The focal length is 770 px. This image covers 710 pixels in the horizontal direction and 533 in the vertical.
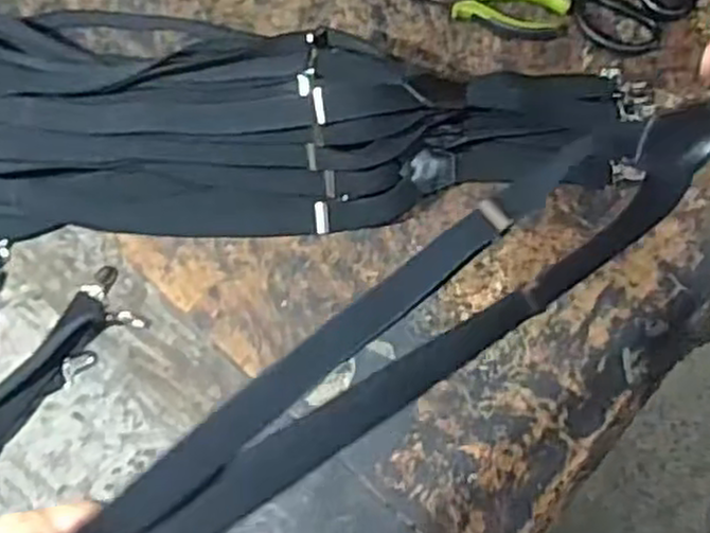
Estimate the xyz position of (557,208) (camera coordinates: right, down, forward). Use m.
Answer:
(0.184, -0.051, 0.699)

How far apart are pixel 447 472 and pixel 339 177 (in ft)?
0.90

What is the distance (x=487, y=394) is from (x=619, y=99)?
11.23 inches

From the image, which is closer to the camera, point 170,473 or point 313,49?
point 170,473

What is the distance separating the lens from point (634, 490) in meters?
1.34

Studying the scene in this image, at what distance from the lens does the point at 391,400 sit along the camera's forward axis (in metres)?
0.44

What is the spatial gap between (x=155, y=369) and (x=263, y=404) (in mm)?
266

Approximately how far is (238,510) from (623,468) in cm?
109.3

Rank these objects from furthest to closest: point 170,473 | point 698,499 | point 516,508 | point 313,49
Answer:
1. point 698,499
2. point 313,49
3. point 516,508
4. point 170,473

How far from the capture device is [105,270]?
0.70m

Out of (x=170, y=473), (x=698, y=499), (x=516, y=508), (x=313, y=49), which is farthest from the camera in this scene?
(x=698, y=499)

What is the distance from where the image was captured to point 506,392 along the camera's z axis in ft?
2.14

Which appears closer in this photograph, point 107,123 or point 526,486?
point 526,486

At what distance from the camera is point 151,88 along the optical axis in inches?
27.38

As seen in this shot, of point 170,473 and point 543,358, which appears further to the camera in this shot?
point 543,358

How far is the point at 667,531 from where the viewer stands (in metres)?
1.31

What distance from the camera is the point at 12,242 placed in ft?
2.30

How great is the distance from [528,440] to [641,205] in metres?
0.28

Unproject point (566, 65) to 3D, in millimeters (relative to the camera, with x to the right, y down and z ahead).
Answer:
(199, -187, 741)

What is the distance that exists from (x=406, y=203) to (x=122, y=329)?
0.895ft

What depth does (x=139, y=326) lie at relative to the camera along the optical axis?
68.3 centimetres

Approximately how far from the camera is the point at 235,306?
69.0 centimetres

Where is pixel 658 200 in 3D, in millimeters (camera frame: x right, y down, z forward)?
(169, -36, 428)
